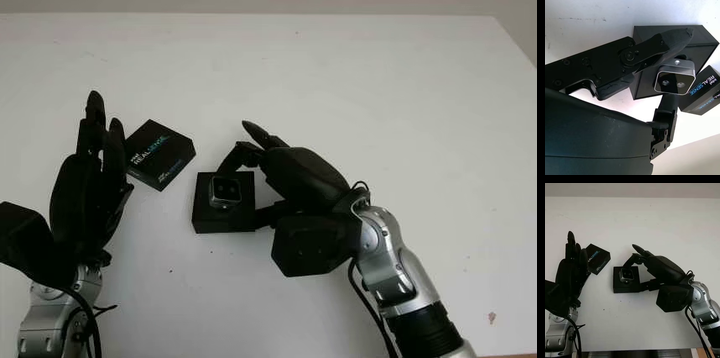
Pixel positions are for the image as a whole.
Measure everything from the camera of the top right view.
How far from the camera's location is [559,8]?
0.124m

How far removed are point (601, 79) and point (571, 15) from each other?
8.5 centimetres

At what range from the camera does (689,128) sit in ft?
1.666

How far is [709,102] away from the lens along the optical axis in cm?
26.5

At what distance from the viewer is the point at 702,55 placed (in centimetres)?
15.8

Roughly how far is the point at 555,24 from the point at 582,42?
27 mm

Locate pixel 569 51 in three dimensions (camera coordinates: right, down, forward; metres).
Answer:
(-0.066, -0.038, 0.156)

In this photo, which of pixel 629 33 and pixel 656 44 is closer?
pixel 656 44

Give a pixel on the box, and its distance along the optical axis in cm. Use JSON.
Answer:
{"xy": [701, 40], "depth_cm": 14.5}

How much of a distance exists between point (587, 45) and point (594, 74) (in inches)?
3.47

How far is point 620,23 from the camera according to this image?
146 mm

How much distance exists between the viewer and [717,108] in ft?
1.412

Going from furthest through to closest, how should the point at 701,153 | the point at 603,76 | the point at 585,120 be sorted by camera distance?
the point at 701,153, the point at 603,76, the point at 585,120

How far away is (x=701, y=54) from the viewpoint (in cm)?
15.6

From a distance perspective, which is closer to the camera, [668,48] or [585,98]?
[668,48]

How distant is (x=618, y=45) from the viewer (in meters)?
0.089

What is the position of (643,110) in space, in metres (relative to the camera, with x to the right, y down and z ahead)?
(0.023, 0.048, 0.300)

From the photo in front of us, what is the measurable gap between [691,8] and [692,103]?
0.158 meters
